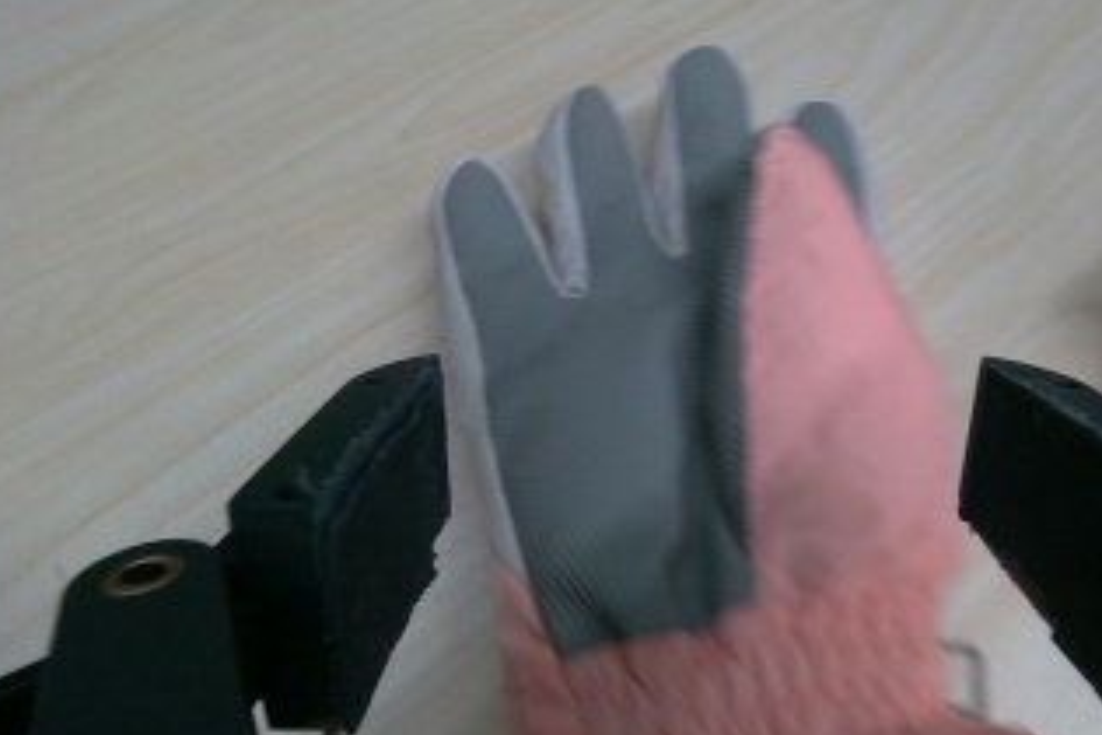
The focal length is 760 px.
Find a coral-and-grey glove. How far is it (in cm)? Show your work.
Pixel: (697, 397)
Edges: (497, 547), (939, 392)
Size in pixels = √((939 − 497)² + (547 − 392)²) = 468 px
Real size ≈ 8.9 cm
Distance from the camera = focal length × real size / size in pixels = 760 × 8.9 / 468 = 14.5 cm
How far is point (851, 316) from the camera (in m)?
0.147
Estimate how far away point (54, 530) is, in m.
0.165
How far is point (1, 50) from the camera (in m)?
0.227
